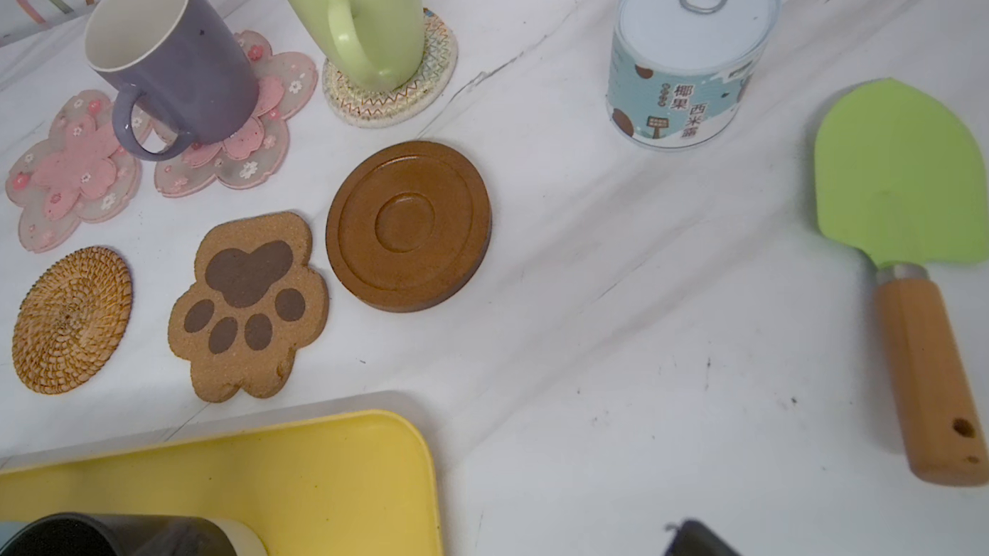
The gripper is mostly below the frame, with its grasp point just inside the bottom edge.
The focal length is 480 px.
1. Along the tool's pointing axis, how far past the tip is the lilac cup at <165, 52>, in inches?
Around 10.8 in
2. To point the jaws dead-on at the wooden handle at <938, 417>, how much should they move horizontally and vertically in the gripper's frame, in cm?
19.8 cm right / 4.0 cm down
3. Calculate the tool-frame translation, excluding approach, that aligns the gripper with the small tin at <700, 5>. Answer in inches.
5.5 in right / 3.7 in up
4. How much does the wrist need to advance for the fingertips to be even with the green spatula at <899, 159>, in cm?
Around 17.7 cm
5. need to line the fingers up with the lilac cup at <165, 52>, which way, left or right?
Left
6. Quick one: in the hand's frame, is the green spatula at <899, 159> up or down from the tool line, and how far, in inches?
1.1 in up
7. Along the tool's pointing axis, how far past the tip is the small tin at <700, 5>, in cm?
Around 20.8 cm
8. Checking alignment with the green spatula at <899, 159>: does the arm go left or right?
Right
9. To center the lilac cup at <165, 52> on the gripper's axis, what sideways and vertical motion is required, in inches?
6.5 in left / 2.7 in up
